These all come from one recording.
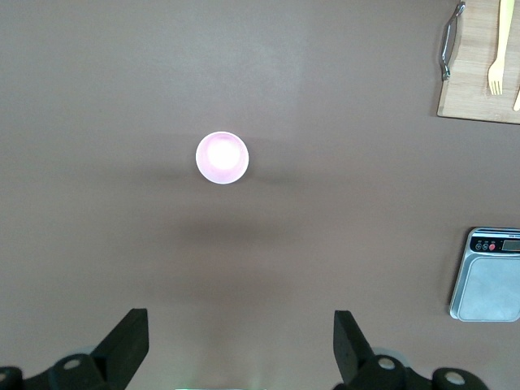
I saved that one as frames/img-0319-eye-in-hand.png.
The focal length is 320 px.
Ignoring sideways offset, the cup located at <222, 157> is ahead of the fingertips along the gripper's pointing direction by 33.0 centimetres.
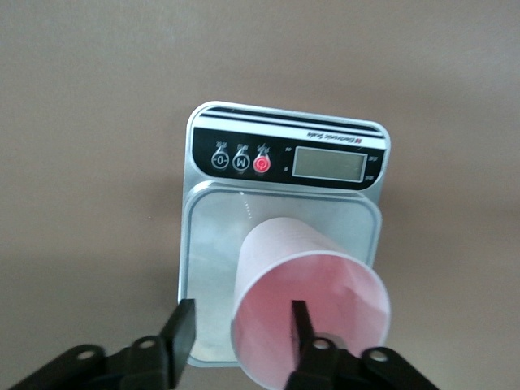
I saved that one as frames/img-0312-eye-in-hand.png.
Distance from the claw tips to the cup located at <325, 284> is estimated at 8.1 centimetres.
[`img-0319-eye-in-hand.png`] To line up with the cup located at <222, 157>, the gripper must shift left.
